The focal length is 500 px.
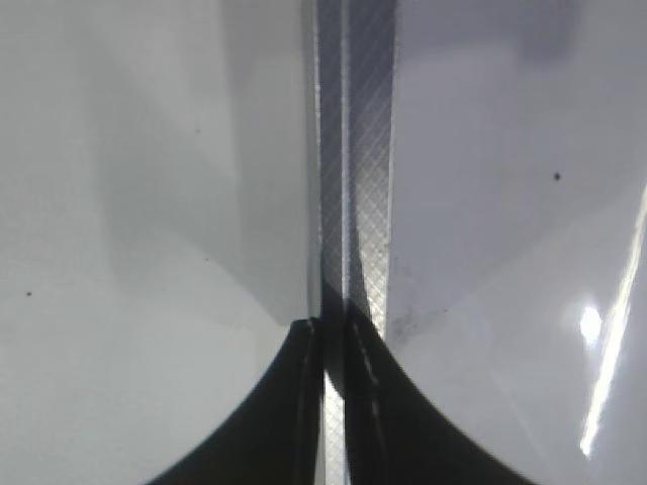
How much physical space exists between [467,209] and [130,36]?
0.079 meters

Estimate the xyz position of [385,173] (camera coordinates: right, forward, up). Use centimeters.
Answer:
(1.3, 10.8, 1.1)

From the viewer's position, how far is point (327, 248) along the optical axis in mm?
112

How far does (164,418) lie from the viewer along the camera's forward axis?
0.424ft

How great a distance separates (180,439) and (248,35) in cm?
10.3

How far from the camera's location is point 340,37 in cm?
9.6

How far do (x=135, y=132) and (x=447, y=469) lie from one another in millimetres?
81

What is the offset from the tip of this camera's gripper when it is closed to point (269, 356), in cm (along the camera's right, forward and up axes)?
(-1.6, 0.6, 0.2)

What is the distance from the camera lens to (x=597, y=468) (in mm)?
155

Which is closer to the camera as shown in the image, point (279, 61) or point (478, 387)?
point (279, 61)

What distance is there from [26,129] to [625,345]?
0.502 ft

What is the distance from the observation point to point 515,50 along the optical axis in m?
0.102

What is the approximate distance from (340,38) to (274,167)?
29mm

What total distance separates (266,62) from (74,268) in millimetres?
61

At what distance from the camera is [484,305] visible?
0.414ft

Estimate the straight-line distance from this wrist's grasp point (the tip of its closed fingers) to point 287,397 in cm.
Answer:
3.9

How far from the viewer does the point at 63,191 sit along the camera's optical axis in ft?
0.336

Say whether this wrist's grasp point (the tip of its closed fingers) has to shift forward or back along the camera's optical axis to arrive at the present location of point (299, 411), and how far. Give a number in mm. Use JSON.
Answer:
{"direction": "back", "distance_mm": 41}

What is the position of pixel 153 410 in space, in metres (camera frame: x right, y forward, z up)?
(-0.043, 0.128, -0.047)

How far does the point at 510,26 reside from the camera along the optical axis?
10.0 centimetres

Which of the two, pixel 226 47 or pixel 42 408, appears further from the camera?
pixel 42 408

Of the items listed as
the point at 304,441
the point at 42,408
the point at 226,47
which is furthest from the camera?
the point at 42,408

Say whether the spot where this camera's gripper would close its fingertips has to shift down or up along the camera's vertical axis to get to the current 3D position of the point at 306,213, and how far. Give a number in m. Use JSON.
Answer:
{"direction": "up", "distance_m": 0.038}

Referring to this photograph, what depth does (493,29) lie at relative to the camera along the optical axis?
99 mm

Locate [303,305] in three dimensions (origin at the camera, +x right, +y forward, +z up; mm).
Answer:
(-5, 121, -19)

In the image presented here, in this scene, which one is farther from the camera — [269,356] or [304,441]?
[269,356]

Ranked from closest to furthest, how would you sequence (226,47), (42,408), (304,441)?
(304,441) → (226,47) → (42,408)
